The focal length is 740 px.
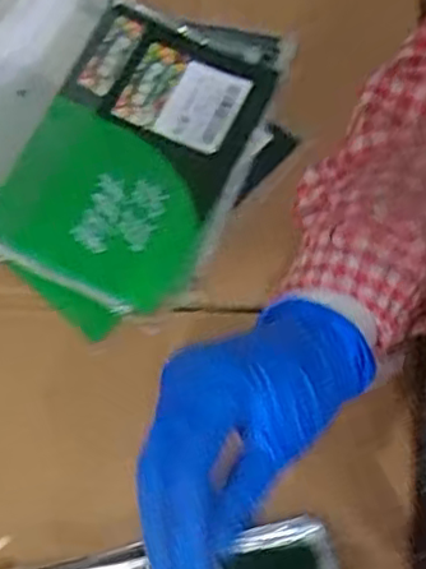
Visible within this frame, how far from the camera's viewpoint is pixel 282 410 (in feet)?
0.963

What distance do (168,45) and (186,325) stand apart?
189 mm

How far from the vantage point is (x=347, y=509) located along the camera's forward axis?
1.266 ft

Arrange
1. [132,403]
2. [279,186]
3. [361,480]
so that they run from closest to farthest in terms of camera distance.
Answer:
[361,480] → [132,403] → [279,186]

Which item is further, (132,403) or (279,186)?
(279,186)

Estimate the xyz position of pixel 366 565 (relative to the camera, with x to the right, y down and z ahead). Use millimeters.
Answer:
(82, 150, 374)

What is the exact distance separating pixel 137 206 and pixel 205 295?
0.074 metres

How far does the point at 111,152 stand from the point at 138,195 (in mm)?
33

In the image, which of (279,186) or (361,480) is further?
(279,186)

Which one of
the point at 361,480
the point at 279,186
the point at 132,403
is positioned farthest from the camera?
the point at 279,186

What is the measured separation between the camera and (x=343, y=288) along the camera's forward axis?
0.325 m

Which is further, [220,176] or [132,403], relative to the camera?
[220,176]

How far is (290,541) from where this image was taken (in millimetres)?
378

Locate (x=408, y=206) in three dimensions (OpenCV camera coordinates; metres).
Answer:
(0.085, -0.032, 0.333)

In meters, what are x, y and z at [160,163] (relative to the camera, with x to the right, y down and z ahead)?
(-0.033, -0.072, 0.495)

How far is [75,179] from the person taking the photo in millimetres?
486

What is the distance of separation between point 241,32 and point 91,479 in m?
0.305

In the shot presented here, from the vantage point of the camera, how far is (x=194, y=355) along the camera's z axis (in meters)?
0.311

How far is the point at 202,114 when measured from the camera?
1.659 ft

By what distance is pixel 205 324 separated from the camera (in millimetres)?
453

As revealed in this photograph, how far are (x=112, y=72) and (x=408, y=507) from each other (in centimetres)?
33.0

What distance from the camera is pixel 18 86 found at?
1.661 ft

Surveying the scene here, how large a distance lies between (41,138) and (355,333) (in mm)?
268
